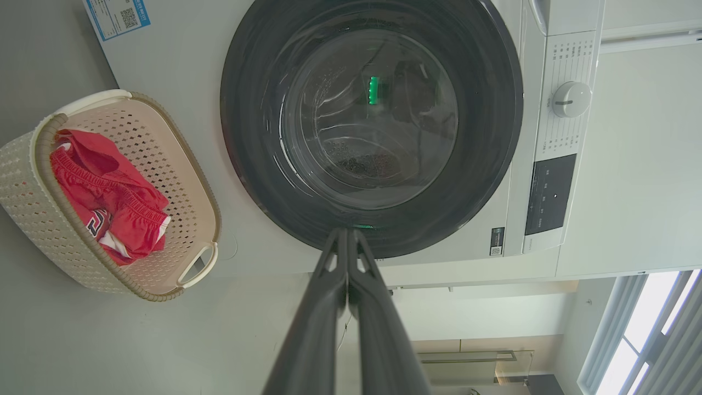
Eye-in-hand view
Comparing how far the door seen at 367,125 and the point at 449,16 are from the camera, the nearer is the point at 449,16.
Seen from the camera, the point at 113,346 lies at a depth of 17in.
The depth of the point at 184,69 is 17in.
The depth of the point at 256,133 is 18in.
